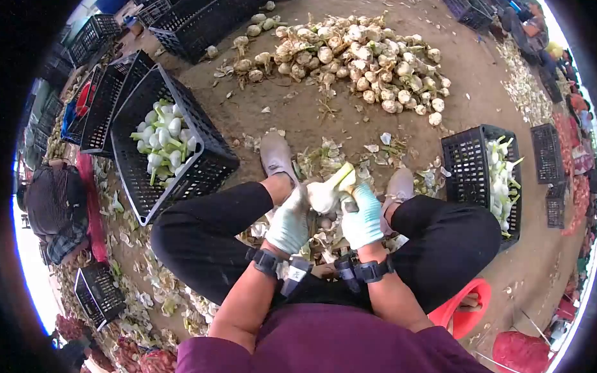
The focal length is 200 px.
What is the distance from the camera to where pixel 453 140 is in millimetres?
556

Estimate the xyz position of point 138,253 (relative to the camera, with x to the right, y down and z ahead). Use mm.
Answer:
(-740, 291, 638)

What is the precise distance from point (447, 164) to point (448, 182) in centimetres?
7.3

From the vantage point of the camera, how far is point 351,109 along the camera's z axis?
24.90 inches

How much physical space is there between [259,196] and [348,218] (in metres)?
0.25

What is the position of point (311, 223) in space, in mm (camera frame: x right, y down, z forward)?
(23, 64, 343)

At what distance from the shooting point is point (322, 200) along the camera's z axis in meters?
0.31

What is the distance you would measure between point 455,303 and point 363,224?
532 mm

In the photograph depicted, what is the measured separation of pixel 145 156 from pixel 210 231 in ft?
1.55

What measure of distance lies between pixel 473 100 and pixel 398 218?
2.840 feet

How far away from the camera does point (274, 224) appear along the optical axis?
312 mm

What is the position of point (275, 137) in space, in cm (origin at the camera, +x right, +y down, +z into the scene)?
(-7.0, -14.8, 58.1)

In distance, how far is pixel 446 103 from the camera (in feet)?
2.16

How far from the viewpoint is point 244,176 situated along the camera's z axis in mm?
627

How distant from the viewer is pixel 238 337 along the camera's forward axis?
22.6 cm

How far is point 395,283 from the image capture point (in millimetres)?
265

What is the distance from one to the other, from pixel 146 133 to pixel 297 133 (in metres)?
0.56

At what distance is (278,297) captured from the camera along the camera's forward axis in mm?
294
